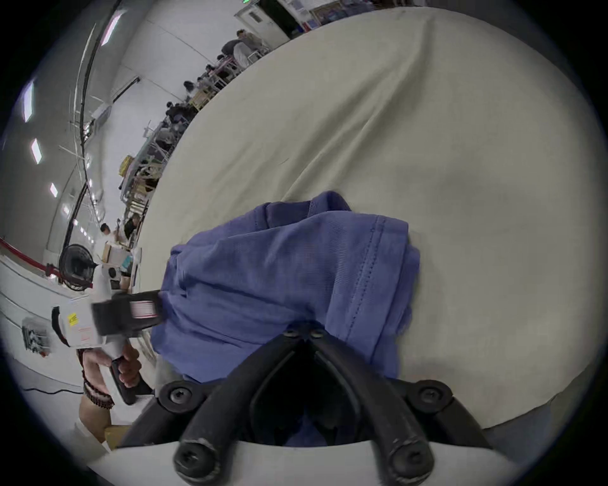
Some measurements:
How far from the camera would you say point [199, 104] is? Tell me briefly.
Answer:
Looks like 3.47 meters.
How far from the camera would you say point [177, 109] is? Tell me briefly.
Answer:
Looks like 3.49 meters.
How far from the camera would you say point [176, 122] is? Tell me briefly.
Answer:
Looks like 3.89 meters.
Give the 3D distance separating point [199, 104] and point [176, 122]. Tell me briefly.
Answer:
~1.20 meters
